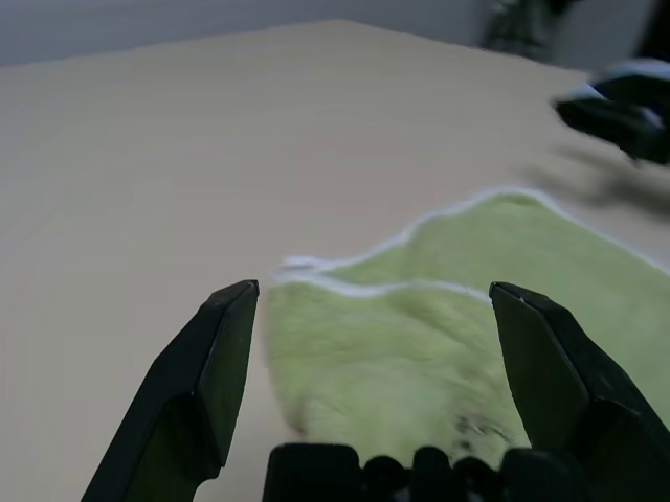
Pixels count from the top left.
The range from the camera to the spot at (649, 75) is 314 mm.
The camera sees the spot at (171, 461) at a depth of 73 mm.
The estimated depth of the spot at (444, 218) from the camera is 353 mm.
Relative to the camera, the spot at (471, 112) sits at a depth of 560 mm.
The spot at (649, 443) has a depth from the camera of 63 mm.
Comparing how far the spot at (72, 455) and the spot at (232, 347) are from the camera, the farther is the spot at (72, 455).
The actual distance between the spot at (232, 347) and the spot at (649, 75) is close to 380 mm.
